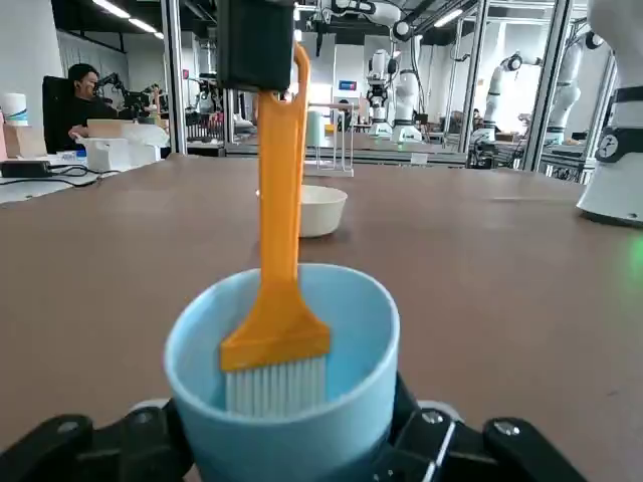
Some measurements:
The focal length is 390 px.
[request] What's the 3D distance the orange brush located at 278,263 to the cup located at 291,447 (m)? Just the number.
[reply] 0.052
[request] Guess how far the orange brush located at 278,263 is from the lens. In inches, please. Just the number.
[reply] 4.8
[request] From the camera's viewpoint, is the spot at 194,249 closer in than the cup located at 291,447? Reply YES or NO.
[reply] NO
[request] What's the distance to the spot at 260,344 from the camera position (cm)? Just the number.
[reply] 13.2
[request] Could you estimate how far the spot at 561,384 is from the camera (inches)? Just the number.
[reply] 9.0
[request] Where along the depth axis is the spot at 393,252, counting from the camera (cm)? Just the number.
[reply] 44.5
